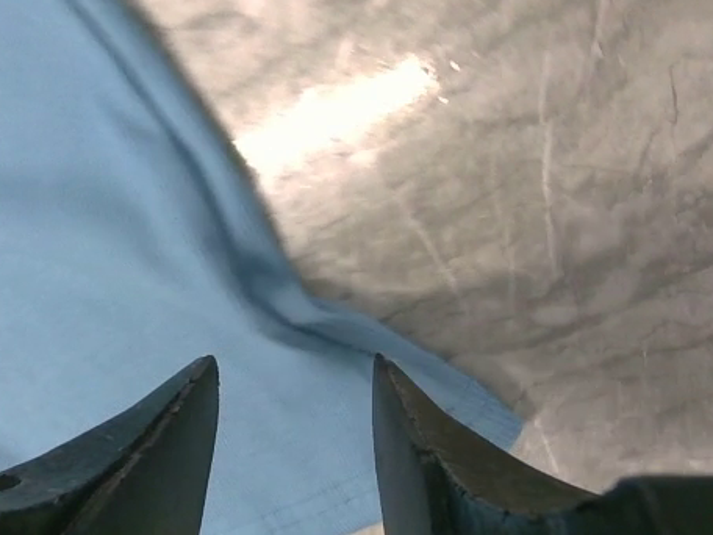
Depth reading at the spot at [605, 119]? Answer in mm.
136 mm

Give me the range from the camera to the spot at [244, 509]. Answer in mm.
205 mm

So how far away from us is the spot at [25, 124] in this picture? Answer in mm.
196 mm

